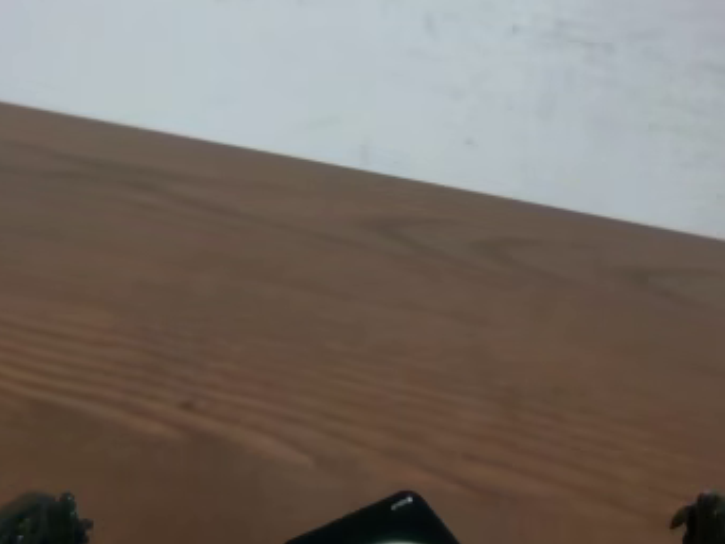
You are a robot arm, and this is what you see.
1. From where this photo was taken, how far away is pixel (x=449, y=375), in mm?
392 mm, roughly.
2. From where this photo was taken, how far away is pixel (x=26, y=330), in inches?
Looks like 14.6 in.
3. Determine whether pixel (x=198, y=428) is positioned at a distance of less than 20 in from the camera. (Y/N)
Y.
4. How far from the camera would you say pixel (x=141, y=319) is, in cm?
It's about 39.3 cm away.
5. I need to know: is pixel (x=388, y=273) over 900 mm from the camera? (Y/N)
N.
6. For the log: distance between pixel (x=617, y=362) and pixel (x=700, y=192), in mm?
Roughly 252 mm.
